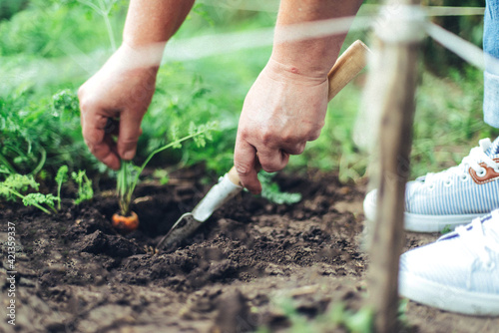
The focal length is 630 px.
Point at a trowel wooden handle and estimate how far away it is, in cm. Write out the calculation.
Pixel: (334, 79)
Endpoints: (232, 181), (367, 47)
Size in the image = √((367 - 232)² + (181 - 47)²) = 190 px
True size ≈ 19.0 cm
Depth = focal length · true size / size in the image = 630 · 19.0 / 190 = 63.0 cm
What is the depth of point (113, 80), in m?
0.661
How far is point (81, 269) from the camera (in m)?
0.615
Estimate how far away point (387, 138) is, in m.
0.450
